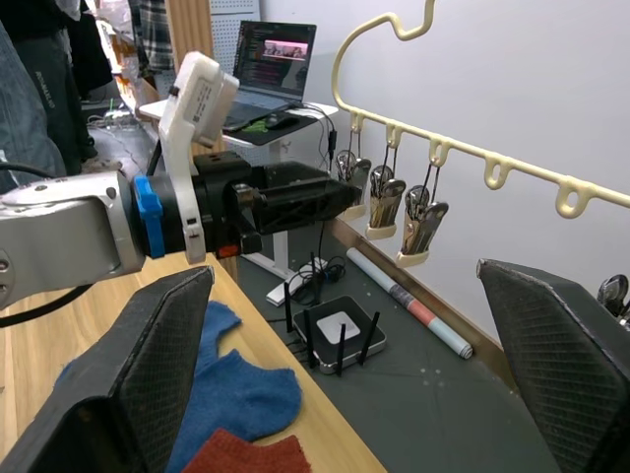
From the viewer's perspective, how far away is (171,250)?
0.760 ft

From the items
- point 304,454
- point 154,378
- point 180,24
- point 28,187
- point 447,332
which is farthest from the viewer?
point 447,332

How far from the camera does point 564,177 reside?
7.38 inches

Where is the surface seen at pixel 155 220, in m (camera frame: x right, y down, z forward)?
(-0.090, -0.009, 0.216)

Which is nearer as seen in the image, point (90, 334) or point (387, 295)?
point (90, 334)

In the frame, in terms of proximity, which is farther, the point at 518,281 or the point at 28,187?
the point at 28,187

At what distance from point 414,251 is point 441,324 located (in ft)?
3.59

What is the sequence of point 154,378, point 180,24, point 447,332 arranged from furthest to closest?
1. point 447,332
2. point 180,24
3. point 154,378

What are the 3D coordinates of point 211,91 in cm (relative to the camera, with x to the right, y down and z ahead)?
(-5.6, -7.8, 20.8)

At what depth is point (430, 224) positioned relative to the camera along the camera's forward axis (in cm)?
23.7

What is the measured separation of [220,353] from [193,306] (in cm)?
32.4

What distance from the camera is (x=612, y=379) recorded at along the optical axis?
0.197 ft

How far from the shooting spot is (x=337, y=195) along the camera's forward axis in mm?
251

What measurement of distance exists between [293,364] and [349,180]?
204 millimetres

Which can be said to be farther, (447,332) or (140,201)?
(447,332)

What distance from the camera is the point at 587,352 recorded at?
64mm

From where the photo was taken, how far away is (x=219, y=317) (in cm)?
42.0

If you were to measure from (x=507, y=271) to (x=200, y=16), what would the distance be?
47.5 cm

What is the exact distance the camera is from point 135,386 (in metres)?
0.06

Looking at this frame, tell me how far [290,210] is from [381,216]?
6.5 centimetres

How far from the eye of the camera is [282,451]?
1.000 ft

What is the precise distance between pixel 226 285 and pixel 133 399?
1.339ft

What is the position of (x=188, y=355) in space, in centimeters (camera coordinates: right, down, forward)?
(-2.8, 2.6, 8.5)
